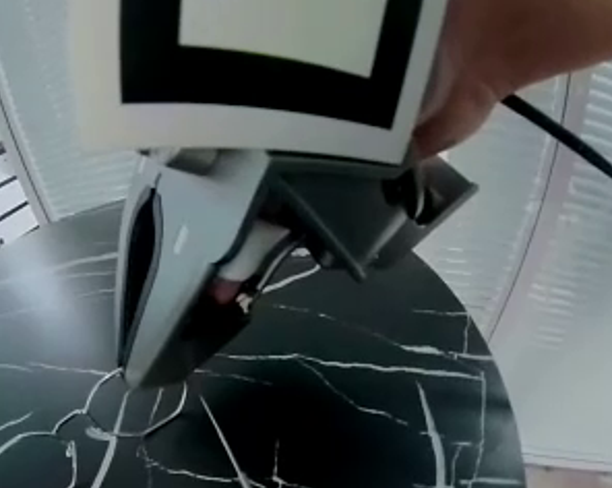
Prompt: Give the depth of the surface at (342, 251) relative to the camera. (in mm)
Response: The estimated depth of the surface at (342, 251) from the camera is 99 millimeters.

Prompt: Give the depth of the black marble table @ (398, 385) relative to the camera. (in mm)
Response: The estimated depth of the black marble table @ (398, 385) from the camera is 160 millimeters.

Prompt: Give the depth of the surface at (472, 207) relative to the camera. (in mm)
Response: The estimated depth of the surface at (472, 207) from the camera is 495 millimeters.

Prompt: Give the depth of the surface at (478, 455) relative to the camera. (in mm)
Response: The estimated depth of the surface at (478, 455) from the camera is 120 millimeters.

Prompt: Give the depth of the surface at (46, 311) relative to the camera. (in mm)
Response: The estimated depth of the surface at (46, 311) from the camera is 250 millimeters.

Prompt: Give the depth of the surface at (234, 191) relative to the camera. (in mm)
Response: The estimated depth of the surface at (234, 191) from the camera is 84 millimeters.

